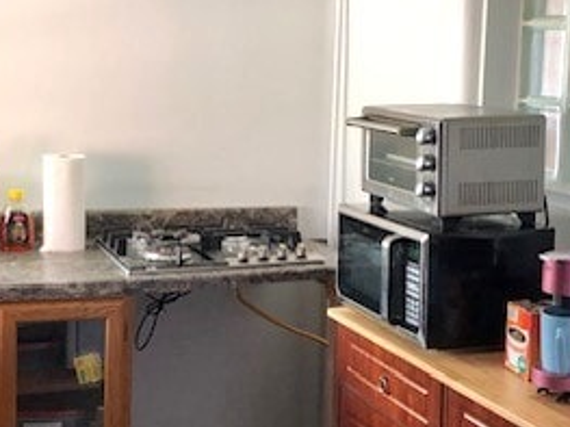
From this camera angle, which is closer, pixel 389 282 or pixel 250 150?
pixel 389 282

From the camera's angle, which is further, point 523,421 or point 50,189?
point 50,189

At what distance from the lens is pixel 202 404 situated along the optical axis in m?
4.12

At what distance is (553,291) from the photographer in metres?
2.46

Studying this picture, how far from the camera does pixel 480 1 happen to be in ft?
10.6

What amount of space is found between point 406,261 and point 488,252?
0.19 metres

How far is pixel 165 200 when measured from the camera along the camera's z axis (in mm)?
4016

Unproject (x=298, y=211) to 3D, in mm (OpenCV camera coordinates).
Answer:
(45, -8, 4170)

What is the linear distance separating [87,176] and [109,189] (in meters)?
0.08

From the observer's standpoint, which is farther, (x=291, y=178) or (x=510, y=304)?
(x=291, y=178)

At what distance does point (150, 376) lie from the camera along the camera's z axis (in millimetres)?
4037

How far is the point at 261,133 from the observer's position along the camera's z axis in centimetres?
410

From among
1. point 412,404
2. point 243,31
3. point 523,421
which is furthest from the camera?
point 243,31

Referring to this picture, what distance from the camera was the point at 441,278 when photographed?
2.68 meters

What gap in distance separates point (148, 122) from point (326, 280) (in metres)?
0.84

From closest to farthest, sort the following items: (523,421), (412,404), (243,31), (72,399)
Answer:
1. (523,421)
2. (412,404)
3. (72,399)
4. (243,31)

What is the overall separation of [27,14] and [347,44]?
107 centimetres

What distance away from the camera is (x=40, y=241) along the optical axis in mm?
3792

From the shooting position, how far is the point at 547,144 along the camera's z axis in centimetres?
307

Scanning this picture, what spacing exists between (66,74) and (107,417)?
3.83 ft

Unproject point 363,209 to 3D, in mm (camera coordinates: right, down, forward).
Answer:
(200, -11, 3067)

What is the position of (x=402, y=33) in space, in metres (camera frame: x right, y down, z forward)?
(0.36, -0.55, 3.64)

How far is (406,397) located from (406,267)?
308mm
